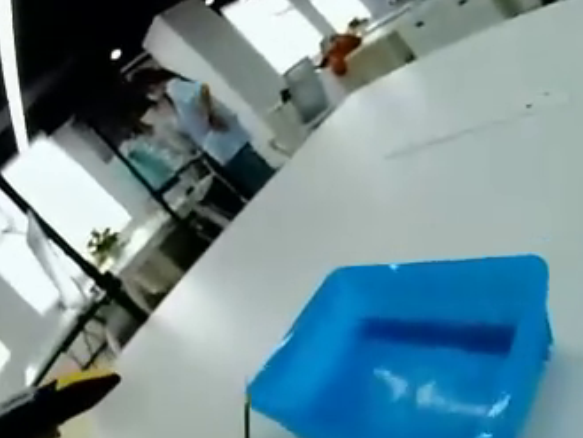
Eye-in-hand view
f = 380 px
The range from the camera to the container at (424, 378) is 20.6cm.
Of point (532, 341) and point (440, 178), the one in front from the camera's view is point (532, 341).
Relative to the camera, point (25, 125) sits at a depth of 322.1cm.
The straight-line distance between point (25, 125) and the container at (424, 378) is 434.7cm.
